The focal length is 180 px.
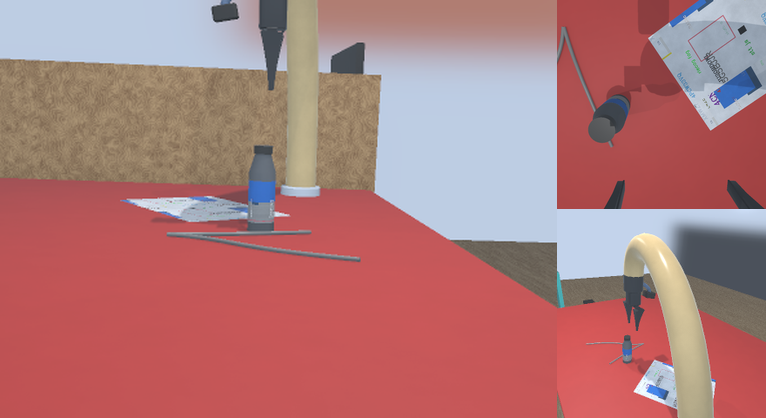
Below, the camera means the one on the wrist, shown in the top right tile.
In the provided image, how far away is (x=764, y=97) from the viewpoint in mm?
354

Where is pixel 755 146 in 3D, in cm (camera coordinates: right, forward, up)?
(18.9, 37.3, -8.4)

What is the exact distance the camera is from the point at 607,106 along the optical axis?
228 millimetres

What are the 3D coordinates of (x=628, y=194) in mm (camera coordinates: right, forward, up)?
(-69, 368, -186)

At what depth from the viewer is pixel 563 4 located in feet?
0.945

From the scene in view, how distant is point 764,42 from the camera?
0.332 m

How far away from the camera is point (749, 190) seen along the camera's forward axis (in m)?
0.393

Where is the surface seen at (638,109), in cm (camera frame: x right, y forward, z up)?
(-4.3, 33.4, -0.8)

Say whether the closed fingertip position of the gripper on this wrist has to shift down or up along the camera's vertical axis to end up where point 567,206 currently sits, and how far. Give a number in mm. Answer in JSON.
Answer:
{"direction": "down", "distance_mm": 156}

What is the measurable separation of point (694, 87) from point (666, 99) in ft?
0.186

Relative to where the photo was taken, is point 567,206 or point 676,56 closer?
point 676,56

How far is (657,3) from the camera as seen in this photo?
0.991ft

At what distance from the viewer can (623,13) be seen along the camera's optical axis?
30.0 centimetres

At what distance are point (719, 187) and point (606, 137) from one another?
11.57 inches

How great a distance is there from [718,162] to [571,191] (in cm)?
30.4

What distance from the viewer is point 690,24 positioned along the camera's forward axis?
314mm

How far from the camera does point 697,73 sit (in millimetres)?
332

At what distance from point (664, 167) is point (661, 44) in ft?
0.781

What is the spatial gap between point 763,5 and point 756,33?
0.154 feet

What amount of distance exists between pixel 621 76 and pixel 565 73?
0.323 feet

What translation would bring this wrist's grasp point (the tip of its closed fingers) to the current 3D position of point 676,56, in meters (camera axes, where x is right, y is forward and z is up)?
(0.017, 0.204, 0.138)
